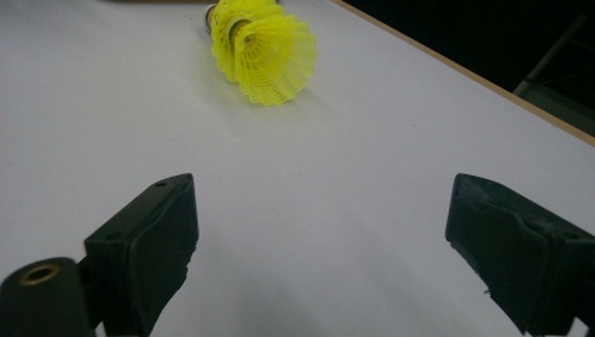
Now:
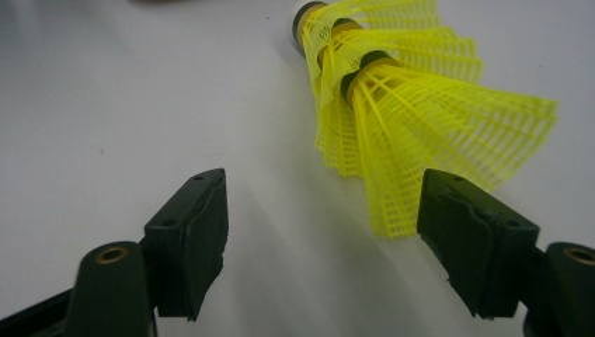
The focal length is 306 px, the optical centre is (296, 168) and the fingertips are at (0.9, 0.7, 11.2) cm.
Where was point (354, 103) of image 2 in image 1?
[235, 42]
